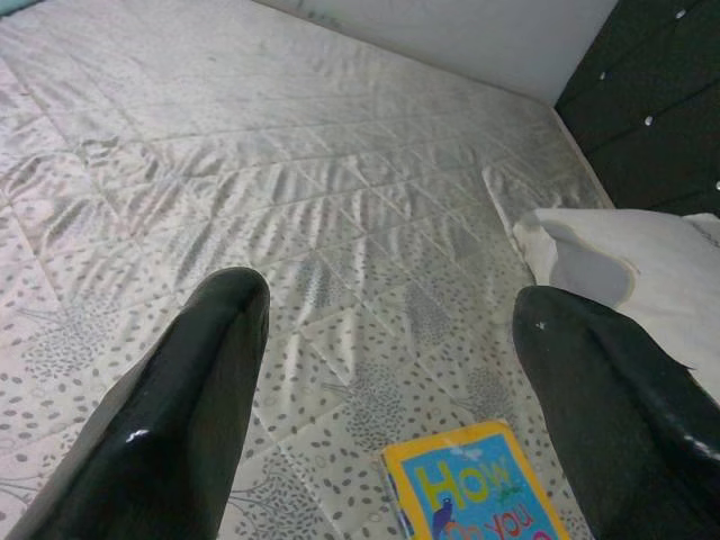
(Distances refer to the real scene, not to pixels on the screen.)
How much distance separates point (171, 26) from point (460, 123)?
2.227ft

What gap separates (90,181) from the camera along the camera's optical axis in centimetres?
58.6

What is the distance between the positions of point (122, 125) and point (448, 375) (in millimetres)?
600

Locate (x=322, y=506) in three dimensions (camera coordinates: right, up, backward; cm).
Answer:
(-3.9, -21.1, -39.8)

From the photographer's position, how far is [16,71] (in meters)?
0.700

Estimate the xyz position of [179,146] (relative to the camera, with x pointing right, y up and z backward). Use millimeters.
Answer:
(-285, 185, -688)

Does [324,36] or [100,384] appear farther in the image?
[324,36]

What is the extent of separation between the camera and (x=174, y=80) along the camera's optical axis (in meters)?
0.815

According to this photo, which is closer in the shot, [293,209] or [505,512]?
[505,512]

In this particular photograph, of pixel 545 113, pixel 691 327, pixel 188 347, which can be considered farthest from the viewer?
pixel 545 113

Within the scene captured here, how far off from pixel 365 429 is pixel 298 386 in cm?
8.1

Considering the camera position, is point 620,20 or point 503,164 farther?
point 620,20

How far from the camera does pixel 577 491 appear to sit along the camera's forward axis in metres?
0.079

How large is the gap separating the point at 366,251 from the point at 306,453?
309 millimetres

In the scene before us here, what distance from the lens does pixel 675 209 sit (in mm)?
874

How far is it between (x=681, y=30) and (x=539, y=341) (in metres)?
1.200

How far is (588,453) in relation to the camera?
75mm

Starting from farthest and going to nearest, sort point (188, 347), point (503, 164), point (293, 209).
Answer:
point (503, 164), point (293, 209), point (188, 347)

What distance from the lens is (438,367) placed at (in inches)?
21.63

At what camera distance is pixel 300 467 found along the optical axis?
16.39 inches

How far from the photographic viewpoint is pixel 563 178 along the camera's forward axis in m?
1.056

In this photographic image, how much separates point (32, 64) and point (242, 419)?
0.892 meters

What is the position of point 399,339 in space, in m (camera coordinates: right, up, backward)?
(0.042, -0.088, -0.561)
